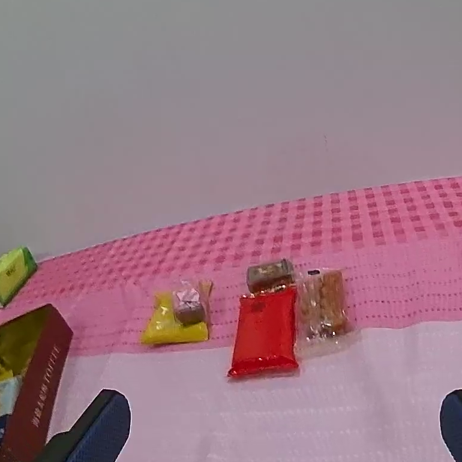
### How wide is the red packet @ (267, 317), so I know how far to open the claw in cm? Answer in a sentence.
I'd put it at 5.5 cm.

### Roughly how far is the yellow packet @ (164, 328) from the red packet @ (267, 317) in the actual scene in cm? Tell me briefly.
Close to 11.4 cm.

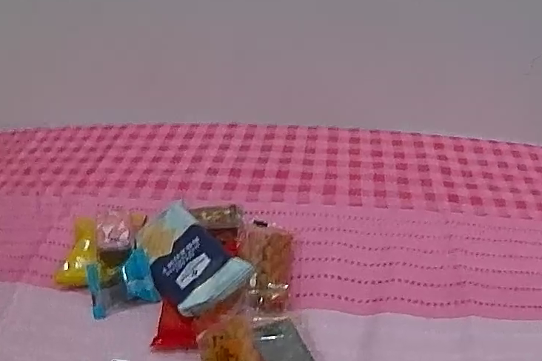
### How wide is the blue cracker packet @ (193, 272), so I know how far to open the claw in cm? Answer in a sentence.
I'd put it at 6.1 cm.

